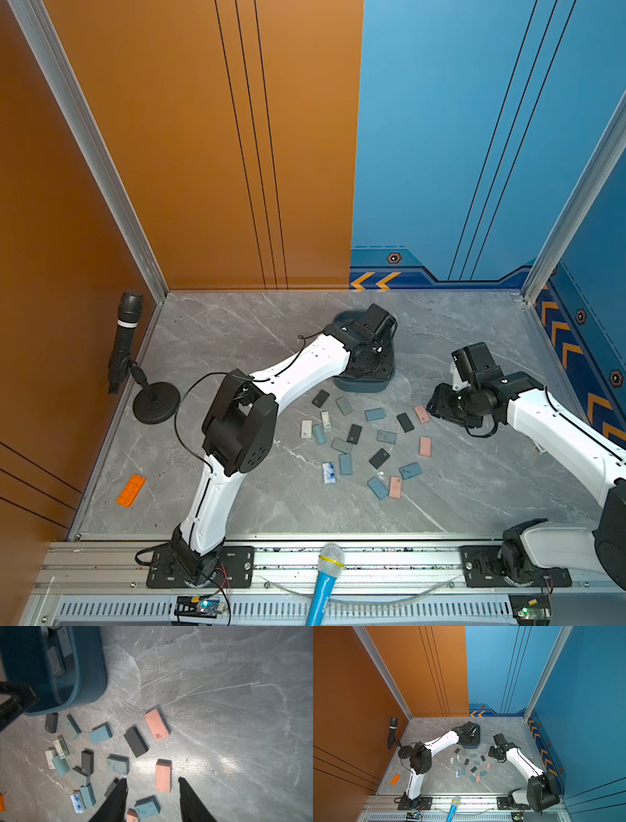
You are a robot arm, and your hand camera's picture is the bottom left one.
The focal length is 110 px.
The estimated depth of the pink eraser at x=163, y=775 from the camera is 18.0 cm.
The spot at pixel x=137, y=675 has a depth from the camera of 18.1 cm.
The distance separating the pink eraser at x=163, y=775 and the spot at pixel x=166, y=647 is roughly 18.6 cm.
The spot at pixel x=166, y=647 is at a depth of 16.1 cm.
The z-distance from the camera to the spot at pixel x=43, y=728 is 27.7 cm.
Seen from the camera, the spot at pixel x=272, y=642 lies at a depth of 12.5 cm.
